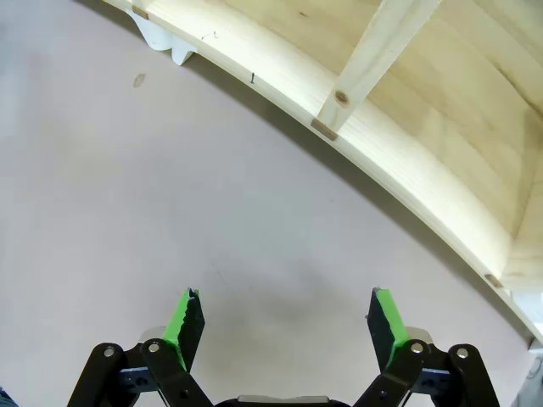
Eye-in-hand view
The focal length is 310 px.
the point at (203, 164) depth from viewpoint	26 centimeters
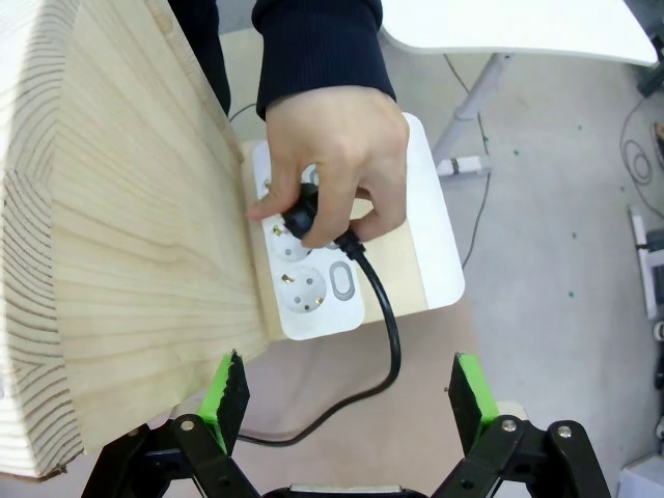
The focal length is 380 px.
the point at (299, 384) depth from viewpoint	37 centimeters
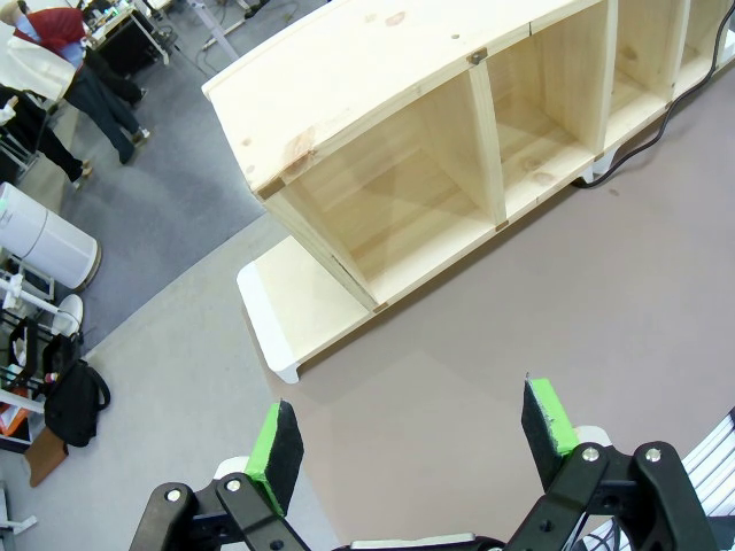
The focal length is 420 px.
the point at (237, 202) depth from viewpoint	179 centimeters
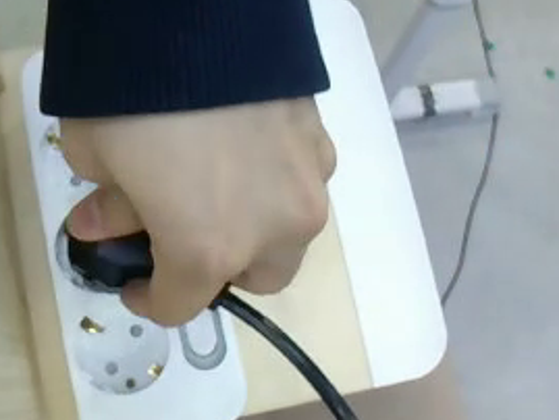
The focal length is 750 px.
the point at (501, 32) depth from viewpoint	150 centimeters
